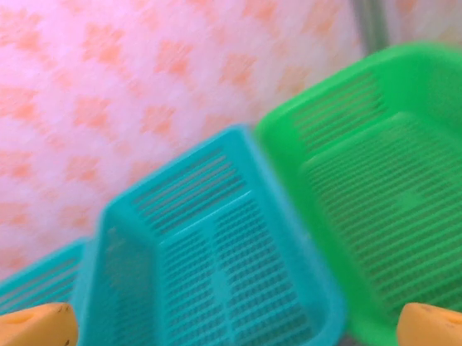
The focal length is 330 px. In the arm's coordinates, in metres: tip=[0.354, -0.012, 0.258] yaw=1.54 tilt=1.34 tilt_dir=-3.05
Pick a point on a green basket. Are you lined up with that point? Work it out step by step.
Green basket: pixel (382, 153)
Where the gripper would land, going straight down: below the image
Error right in the image ≈ 0.105 m
Error up in the image ≈ 0.331 m
Image right, in the arm's axes = (cos(yaw), sin(yaw)) = (cos(1.54), sin(1.54)) = (0.031, 1.000)
Image up, in the arm's axes = (-sin(yaw), cos(yaw)) = (-1.000, 0.031)
Move = error right × image right + error up × image up = 0.105 × (0.031, 1.000) + 0.331 × (-1.000, 0.031) = (-0.328, 0.115) m
Target = tip + move = (0.354, -0.012) + (-0.328, 0.115) = (0.026, 0.103) m
Length of the move = √((-0.328)² + 0.115²) = 0.348 m
Lined up (within 0.02 m)? 0.348 ≥ 0.02, so no
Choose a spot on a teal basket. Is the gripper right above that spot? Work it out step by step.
Teal basket: pixel (214, 300)
Where the gripper would land, going straight down: below the image
Error right in the image ≈ -0.154 m
Error up in the image ≈ 0.174 m
Image right, in the arm's axes = (cos(yaw), sin(yaw)) = (cos(1.54), sin(1.54)) = (0.031, 1.000)
Image up, in the arm's axes = (-sin(yaw), cos(yaw)) = (-1.000, 0.031)
Move = error right × image right + error up × image up = -0.154 × (0.031, 1.000) + 0.174 × (-1.000, 0.031) = (-0.179, -0.149) m
Target = tip + move = (0.354, -0.012) + (-0.179, -0.149) = (0.175, -0.161) m
Length of the move = √((-0.179)² + (-0.149)²) = 0.233 m
Lined up (within 0.02 m)? 0.233 ≥ 0.02, so no
